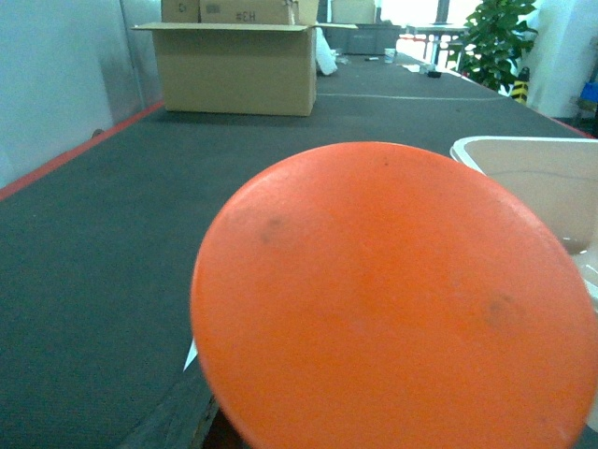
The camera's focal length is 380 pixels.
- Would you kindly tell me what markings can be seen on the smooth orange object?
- Faint darker spots
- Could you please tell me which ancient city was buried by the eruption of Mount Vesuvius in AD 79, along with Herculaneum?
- Pompeii
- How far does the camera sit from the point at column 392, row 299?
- Estimated at 6.4 centimeters.
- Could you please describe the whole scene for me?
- A large, smooth orange object fills much of the foreground above a long dark work surface, with a pale container at the right. Further back there is an open cardboard box with smaller boxes on top of it. A leafy green plant and bright windows can be seen in the background.
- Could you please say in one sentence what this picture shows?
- The picture shows a rounded orange object close to the camera over a dark work surface, with a pale container to the right and cardboard boxes behind.
